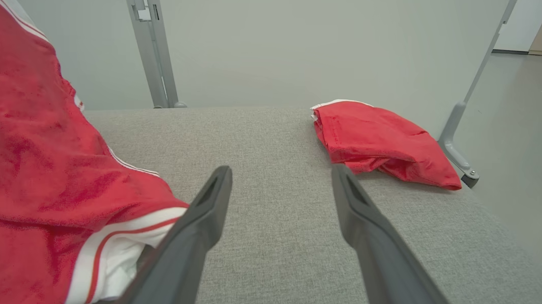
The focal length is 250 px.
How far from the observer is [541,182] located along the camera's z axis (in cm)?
117.2

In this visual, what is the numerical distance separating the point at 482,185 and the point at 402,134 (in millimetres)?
1179

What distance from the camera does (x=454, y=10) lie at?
664 millimetres

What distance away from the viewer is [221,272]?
0.646ft

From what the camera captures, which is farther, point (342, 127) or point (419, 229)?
point (342, 127)

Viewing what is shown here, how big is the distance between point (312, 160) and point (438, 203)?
149 mm

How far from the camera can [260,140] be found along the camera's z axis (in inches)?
13.78

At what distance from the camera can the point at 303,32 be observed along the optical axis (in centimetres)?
65.5

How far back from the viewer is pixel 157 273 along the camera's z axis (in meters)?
0.063

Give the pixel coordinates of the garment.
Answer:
[23, 164]

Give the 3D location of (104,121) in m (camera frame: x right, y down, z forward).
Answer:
(-0.251, -0.046, 0.374)

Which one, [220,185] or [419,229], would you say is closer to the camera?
[220,185]

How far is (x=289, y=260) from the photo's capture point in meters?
0.209

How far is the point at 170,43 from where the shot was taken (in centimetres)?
63.0

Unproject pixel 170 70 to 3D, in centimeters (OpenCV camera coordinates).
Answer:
(-27.0, -21.8, 66.7)

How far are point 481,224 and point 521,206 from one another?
3.904 feet

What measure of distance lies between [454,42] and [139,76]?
2.977 ft

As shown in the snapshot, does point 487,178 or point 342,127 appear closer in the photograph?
point 342,127
